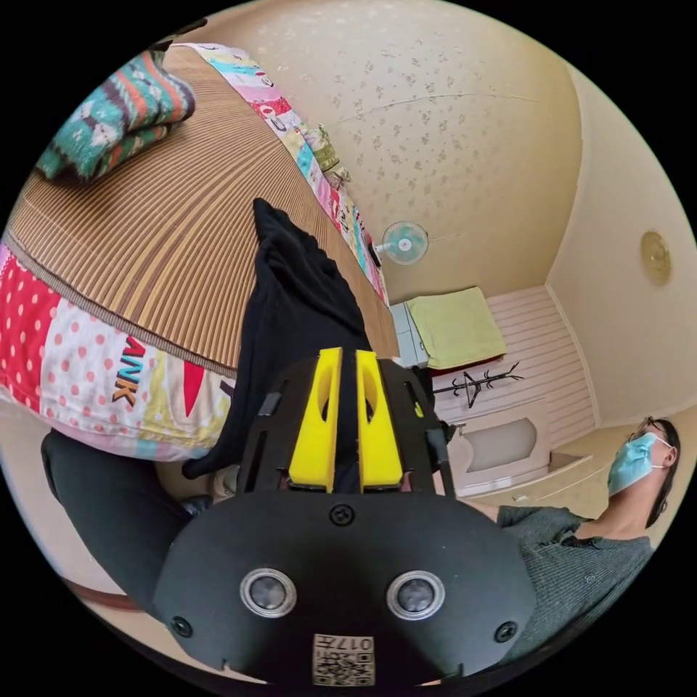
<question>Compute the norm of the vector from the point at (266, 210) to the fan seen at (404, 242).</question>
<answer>129 cm</answer>
